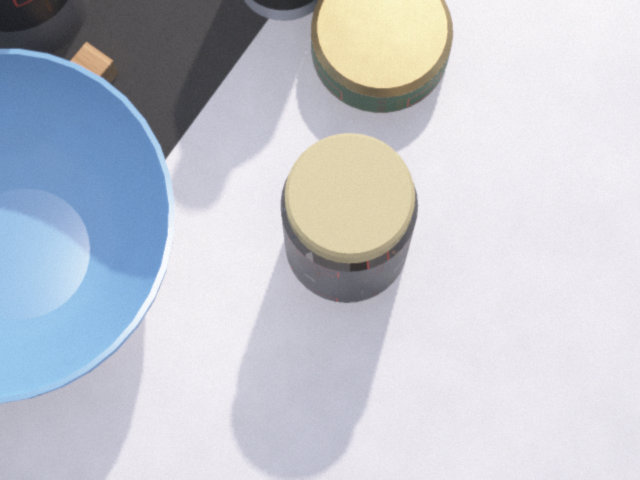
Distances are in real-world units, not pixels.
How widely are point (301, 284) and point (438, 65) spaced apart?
0.499 ft

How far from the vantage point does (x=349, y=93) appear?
2.428 ft

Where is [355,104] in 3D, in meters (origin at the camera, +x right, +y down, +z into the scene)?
(0.021, -0.082, 0.753)

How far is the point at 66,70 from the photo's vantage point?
0.693m

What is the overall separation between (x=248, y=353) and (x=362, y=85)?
0.557ft

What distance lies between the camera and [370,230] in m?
0.635

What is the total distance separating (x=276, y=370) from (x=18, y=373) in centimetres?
14.5

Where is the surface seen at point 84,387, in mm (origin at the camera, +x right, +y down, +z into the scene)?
(-136, 85, 721)

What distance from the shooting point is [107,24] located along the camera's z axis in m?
0.778

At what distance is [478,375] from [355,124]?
169 millimetres

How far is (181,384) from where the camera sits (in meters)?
0.722

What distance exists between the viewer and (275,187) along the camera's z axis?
75.1 centimetres

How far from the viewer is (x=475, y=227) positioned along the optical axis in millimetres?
745

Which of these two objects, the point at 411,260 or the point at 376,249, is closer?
the point at 376,249

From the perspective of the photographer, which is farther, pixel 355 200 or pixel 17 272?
pixel 17 272

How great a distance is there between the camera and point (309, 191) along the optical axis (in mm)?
641

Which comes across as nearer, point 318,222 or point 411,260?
point 318,222

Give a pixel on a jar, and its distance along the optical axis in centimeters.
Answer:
[348,217], 63.7 centimeters
